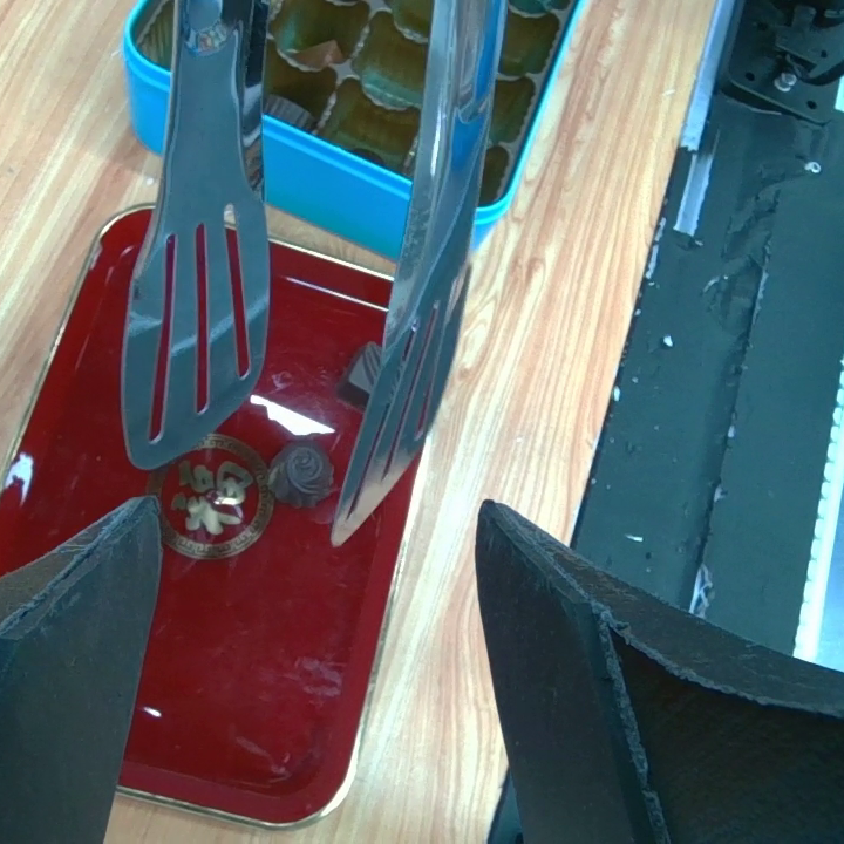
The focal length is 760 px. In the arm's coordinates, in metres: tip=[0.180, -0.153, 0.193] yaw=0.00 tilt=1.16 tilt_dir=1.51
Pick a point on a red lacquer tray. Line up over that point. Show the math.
Red lacquer tray: pixel (266, 634)
Spot straight below the gripper: (263, 590)
Error right in the picture ≈ 0.002 m
Error up in the picture ≈ -0.019 m
Picture right, in the arm's axes = (cos(yaw), sin(yaw)) = (cos(0.00), sin(0.00)) = (1.000, 0.000)
Picture up, in the arm's axes = (-sin(yaw), cos(yaw)) = (0.000, 1.000)
Move = error right * picture right + error up * picture up = 0.002 * (1.000, 0.000) + (-0.019) * (0.000, 1.000) = (0.002, -0.019) m
Target = tip + move = (0.180, -0.153) + (0.002, -0.019) = (0.182, -0.172) m
Length of the move = sqrt(0.002^2 + (-0.019)^2) = 0.019 m
Lined up to begin with (within 0.02 m)? 0.019 < 0.02, so yes
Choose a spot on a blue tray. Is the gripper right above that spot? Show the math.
Blue tray: pixel (328, 185)
Spot straight below the gripper: (263, 590)
Error right in the picture ≈ 0.022 m
Error up in the picture ≈ 0.177 m
Picture right, in the arm's axes = (cos(yaw), sin(yaw)) = (cos(0.00), sin(0.00)) = (1.000, 0.000)
Picture up, in the arm's axes = (-sin(yaw), cos(yaw)) = (0.000, 1.000)
Move = error right * picture right + error up * picture up = 0.022 * (1.000, 0.000) + 0.177 * (0.000, 1.000) = (0.022, 0.177) m
Target = tip + move = (0.180, -0.153) + (0.022, 0.177) = (0.202, 0.024) m
Length of the move = sqrt(0.022^2 + 0.177^2) = 0.178 m
Lined up (within 0.02 m)? 0.178 >= 0.02, so no
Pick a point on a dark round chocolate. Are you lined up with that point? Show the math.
Dark round chocolate: pixel (303, 478)
Spot straight below the gripper: (263, 590)
Error right in the picture ≈ 0.014 m
Error up in the picture ≈ 0.046 m
Picture right, in the arm's axes = (cos(yaw), sin(yaw)) = (cos(0.00), sin(0.00)) = (1.000, 0.000)
Picture up, in the arm's axes = (-sin(yaw), cos(yaw)) = (0.000, 1.000)
Move = error right * picture right + error up * picture up = 0.014 * (1.000, 0.000) + 0.046 * (0.000, 1.000) = (0.014, 0.046) m
Target = tip + move = (0.180, -0.153) + (0.014, 0.046) = (0.194, -0.107) m
Length of the move = sqrt(0.014^2 + 0.046^2) = 0.048 m
Lined up (within 0.02 m)? 0.048 >= 0.02, so no
